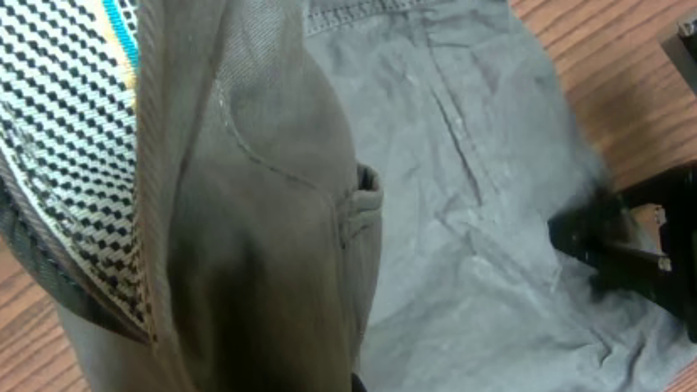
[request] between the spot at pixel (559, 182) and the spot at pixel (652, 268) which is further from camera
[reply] the spot at pixel (559, 182)
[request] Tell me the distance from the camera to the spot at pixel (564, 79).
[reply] roughly 31.3 cm
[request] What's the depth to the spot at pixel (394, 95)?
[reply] roughly 29.3 cm
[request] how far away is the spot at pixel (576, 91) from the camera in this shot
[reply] roughly 31.4 cm
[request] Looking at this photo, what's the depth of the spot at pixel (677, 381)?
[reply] roughly 31.1 cm
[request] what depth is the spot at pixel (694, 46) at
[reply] roughly 21.8 cm
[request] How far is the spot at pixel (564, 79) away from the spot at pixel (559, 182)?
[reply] roughly 5.9 cm
